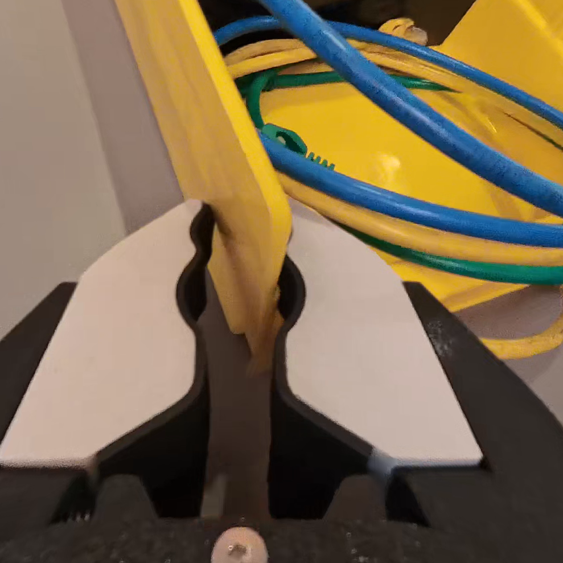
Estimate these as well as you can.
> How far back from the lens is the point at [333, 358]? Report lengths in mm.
79 millimeters
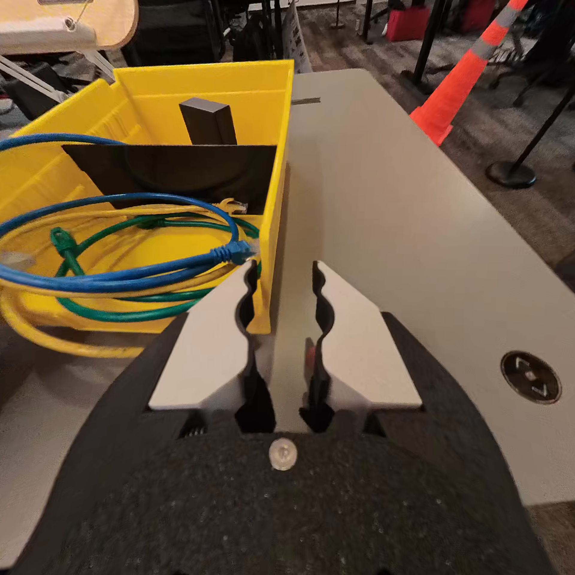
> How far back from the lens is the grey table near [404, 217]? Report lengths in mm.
264 millimeters
